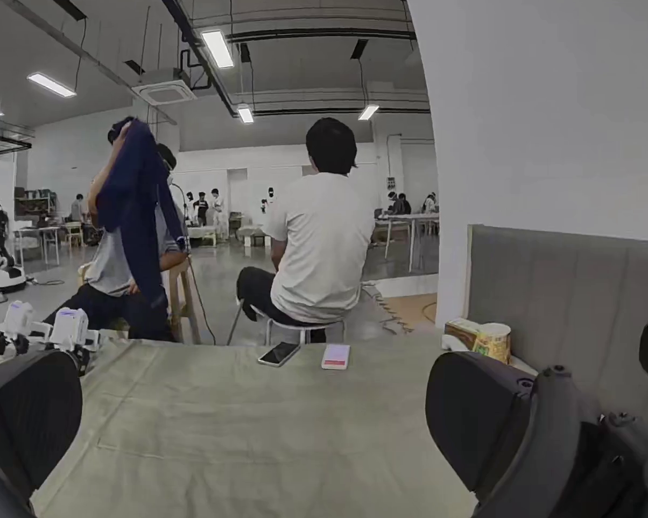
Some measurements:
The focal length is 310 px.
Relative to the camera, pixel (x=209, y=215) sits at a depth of 27.0 ft.
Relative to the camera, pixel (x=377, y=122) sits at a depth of 28.5 ft.
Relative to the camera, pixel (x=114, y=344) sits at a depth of 2.9 ft.
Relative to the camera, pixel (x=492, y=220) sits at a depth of 3.6 ft.
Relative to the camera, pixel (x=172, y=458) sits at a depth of 1.5 ft.
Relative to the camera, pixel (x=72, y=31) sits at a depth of 12.3 ft.
